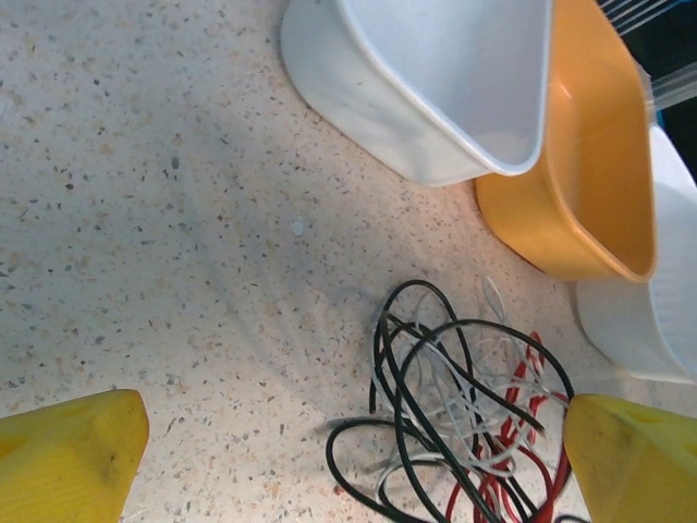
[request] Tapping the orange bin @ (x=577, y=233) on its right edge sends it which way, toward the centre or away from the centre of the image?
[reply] toward the centre
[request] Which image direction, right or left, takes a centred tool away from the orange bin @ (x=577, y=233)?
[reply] left
